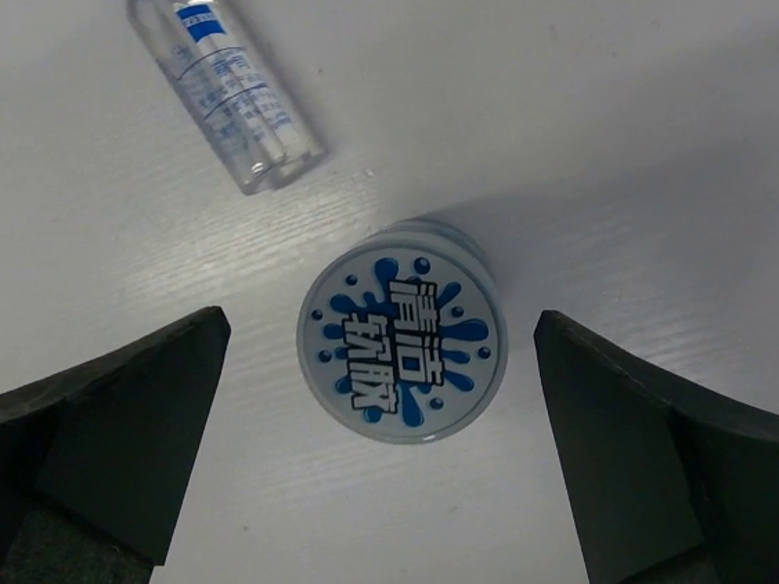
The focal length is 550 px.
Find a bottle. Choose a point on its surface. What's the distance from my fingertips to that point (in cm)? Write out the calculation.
Where the fingertips would meet: pixel (378, 323), depth ≈ 14.9 cm
Bottle: pixel (251, 122), depth ≈ 20.0 cm
Forward = object depth - fingertip depth = 20.0 - 14.9 = 5.1 cm
Right of the fingertips ≈ -4.9 cm
Down from the fingertips ≈ -6.8 cm
Straight-line distance = sqrt(forward^2 + right^2 + down^2) = sqrt(5.1^2 + (-4.9)^2 + (-6.8)^2) = 9.8 cm
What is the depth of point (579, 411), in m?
0.114
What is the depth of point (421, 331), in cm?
15.9
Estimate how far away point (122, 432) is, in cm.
9.6
